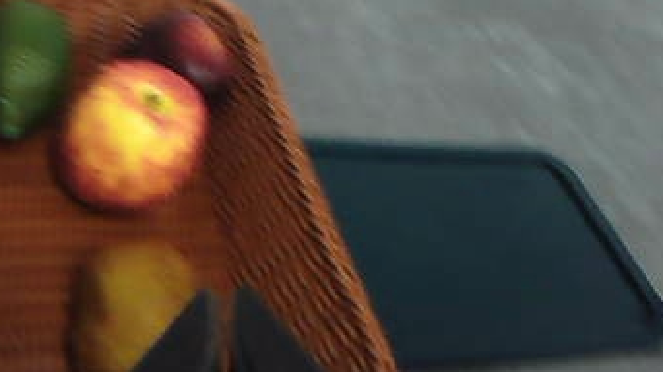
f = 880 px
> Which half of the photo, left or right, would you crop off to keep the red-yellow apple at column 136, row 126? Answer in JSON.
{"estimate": "right"}
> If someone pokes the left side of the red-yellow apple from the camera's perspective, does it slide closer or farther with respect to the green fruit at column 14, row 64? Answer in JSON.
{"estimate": "farther"}
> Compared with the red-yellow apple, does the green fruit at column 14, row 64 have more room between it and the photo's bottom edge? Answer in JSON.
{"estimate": "yes"}
